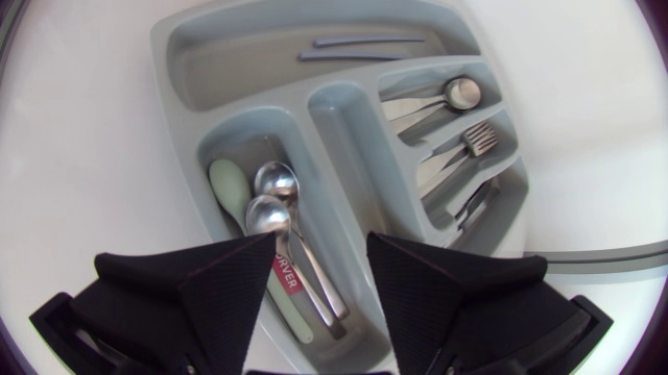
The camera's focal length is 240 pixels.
What's the distance from my viewpoint to point (x=403, y=233) (centimeters)? From where the picture was taken, point (x=403, y=233) is about 15.5 cm away.
Distance of point (x=275, y=338) from the lens (centimeters)? Point (x=275, y=338) is at a depth of 11.5 cm.
Work out how far point (x=309, y=90) is from the camera's viewpoint. Measure in centimeters. In camera coordinates, point (x=309, y=90) has a depth of 13.0 cm.
Camera-to-point (x=289, y=114) range (centimeters)? Point (x=289, y=114) appears at a camera distance of 12.6 cm.
So how far away from us is point (x=493, y=234) in this picture (centimeters)? The range from the camera to point (x=493, y=234) is 20.3 cm.
how far away is point (x=366, y=354) from the camera in this shot
Measure in centimeters. The scene depth at point (x=366, y=354) is 13.4 cm.
distance from camera to point (x=206, y=30) (centimeters)? The z-distance from the camera to point (x=206, y=30) is 12.8 cm.
